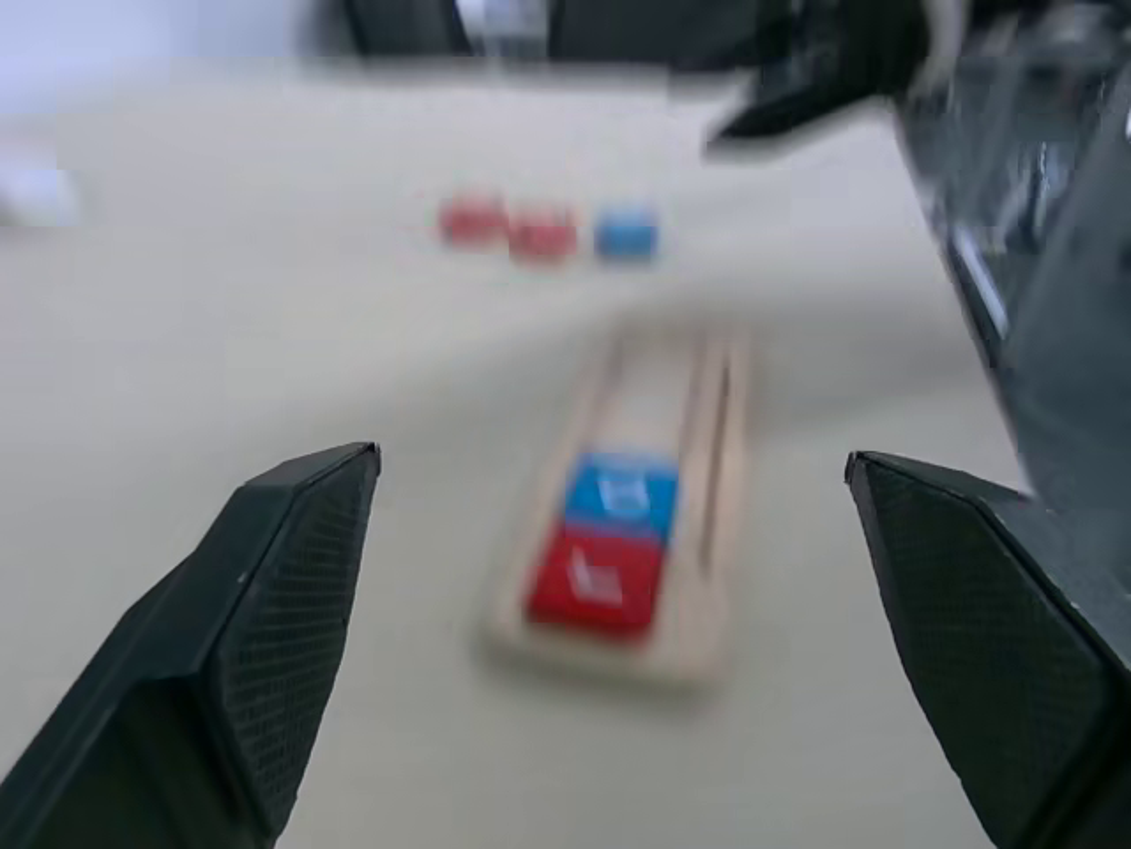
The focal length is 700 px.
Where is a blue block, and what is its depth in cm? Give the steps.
Pixel: (622, 494)
Edges: (573, 484), (676, 503)
Size in pixels = √((676 - 573)² + (503 - 484)²) = 105 px
Physical size ≈ 3.1 cm
Depth = focal length · physical size / size in pixels = 700 · 3.1 / 105 = 20.7 cm
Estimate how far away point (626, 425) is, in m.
0.241
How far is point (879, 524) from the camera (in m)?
0.095
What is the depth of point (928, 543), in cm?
8.2
